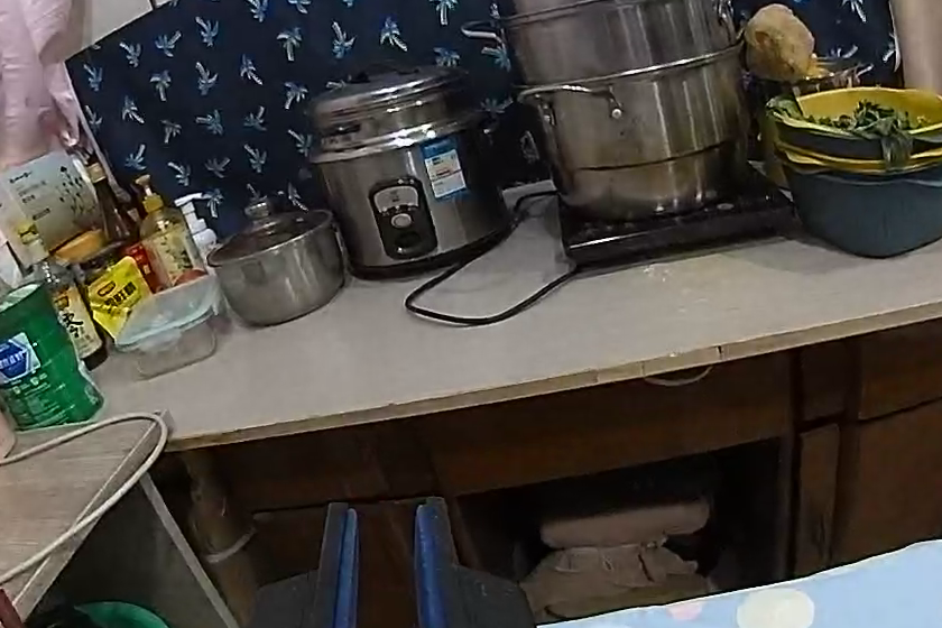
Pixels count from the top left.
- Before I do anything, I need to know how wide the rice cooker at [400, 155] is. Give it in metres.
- Just about 0.230 m.
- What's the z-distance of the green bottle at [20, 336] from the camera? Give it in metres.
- Estimated at 0.769 m.
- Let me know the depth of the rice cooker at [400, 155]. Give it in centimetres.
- I'd estimate 86.1 cm.
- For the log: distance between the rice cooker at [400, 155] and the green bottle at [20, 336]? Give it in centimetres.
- Somewhere around 52.8 cm.
